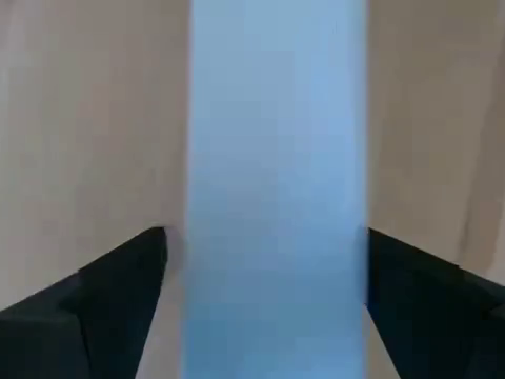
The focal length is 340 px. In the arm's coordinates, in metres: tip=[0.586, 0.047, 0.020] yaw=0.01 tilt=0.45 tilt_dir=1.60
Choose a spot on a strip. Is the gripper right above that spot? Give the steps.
Strip: pixel (275, 167)
Spot straight below the gripper: (257, 248)
Error right in the picture: about 0.004 m
Error up in the picture: about 0.024 m
Picture right, in the arm's axes = (cos(yaw), sin(yaw)) = (cos(0.01), sin(0.01)) = (1.000, 0.010)
Picture up, in the arm's axes = (-sin(yaw), cos(yaw)) = (-0.010, 1.000)
Move = error right * picture right + error up * picture up = 0.004 * (1.000, 0.010) + 0.024 * (-0.010, 1.000) = (0.004, 0.024) m
New position = tip + move = (0.586, 0.047) + (0.004, 0.024) = (0.590, 0.071) m
Length of the move = sqrt(0.004^2 + 0.024^2) = 0.024 m
Lined up (within 0.02 m)? 0.024 >= 0.02, so no
